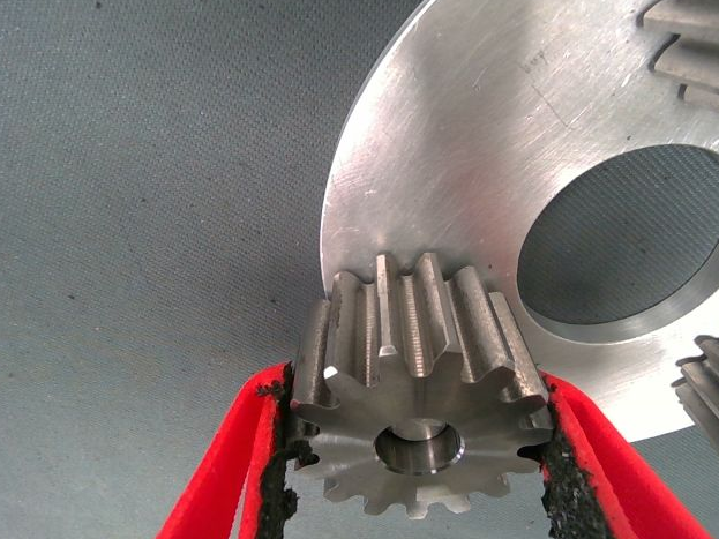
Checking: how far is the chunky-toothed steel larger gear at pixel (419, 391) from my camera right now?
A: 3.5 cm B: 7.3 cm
B
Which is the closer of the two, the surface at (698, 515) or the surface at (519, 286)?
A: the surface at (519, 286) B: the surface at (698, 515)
A
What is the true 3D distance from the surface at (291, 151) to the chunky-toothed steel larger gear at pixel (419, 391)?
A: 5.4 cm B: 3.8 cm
A
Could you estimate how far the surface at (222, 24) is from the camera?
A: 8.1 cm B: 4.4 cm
A
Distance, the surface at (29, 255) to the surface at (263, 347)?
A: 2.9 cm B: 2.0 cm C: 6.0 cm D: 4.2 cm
C
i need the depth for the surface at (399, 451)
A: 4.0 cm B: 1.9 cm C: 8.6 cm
C
